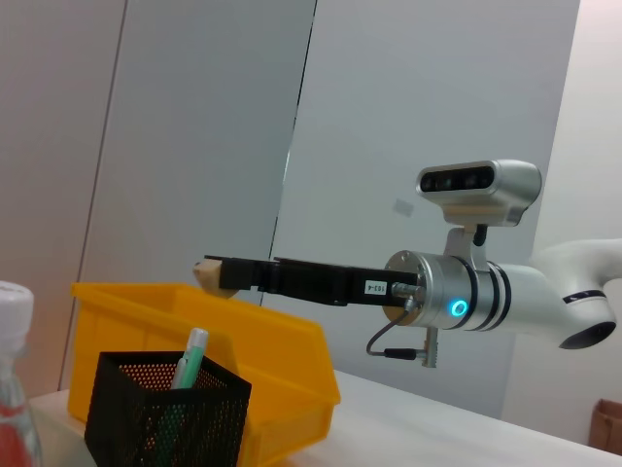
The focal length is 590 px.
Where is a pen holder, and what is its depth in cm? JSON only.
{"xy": [143, 423], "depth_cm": 31.9}
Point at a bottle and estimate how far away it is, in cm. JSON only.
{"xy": [20, 447], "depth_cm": 19.5}
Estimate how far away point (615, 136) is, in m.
2.31
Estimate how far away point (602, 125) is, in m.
2.31
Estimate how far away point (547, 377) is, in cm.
242.9
